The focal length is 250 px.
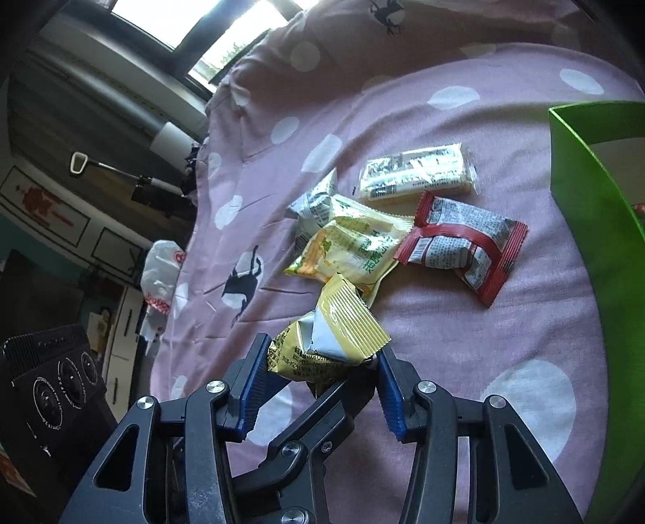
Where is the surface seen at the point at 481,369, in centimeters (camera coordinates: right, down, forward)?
(9.3, 5.4, 11.5)

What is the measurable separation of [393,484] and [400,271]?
0.485 feet

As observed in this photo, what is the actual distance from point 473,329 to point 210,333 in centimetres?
28.8

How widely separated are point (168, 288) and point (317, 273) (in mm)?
732

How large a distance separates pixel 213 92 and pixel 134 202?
41.94 inches

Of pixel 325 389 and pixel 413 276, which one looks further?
pixel 413 276

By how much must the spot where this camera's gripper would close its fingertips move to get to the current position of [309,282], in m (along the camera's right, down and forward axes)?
(-0.011, -0.031, 0.104)

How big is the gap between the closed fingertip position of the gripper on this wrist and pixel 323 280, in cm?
5.7

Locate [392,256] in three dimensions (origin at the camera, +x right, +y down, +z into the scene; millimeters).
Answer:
(51, -14, 174)

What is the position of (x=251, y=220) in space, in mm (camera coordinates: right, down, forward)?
(-102, -83, 352)

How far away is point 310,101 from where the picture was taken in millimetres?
410

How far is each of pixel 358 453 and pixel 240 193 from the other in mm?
426

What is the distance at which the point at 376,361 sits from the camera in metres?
0.103

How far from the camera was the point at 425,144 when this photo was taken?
20.9 centimetres

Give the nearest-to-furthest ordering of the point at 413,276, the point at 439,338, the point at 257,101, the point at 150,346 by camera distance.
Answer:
the point at 439,338 → the point at 413,276 → the point at 257,101 → the point at 150,346

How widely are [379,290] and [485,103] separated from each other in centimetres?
23.3

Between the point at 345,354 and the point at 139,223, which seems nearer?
the point at 345,354

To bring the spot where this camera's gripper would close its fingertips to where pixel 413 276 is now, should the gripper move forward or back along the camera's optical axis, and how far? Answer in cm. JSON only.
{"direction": "forward", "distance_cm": 3.9}

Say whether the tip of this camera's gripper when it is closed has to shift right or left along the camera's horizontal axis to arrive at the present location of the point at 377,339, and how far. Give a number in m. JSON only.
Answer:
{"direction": "right", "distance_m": 0.021}

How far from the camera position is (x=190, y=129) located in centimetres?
104.6

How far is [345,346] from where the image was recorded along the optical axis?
9.2 cm

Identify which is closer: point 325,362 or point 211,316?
point 325,362

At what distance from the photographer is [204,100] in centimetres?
98.9

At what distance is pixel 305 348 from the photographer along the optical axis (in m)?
0.098

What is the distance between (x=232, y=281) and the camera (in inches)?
11.96

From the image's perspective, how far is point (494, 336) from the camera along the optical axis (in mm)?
118

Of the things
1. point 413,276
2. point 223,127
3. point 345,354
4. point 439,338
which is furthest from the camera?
point 223,127
